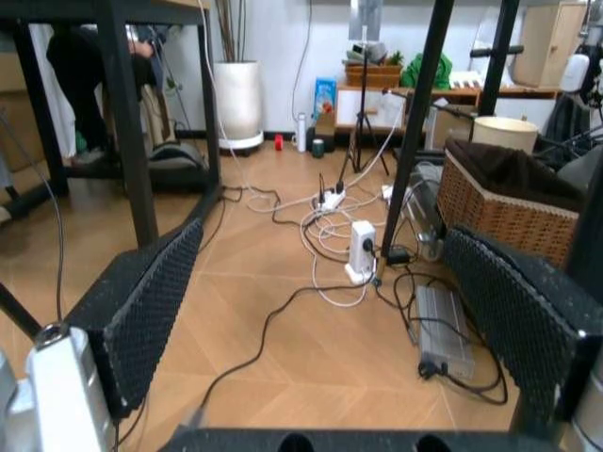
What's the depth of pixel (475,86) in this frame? 7 ft
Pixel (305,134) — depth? 8 ft
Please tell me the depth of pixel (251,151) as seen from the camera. 8 ft
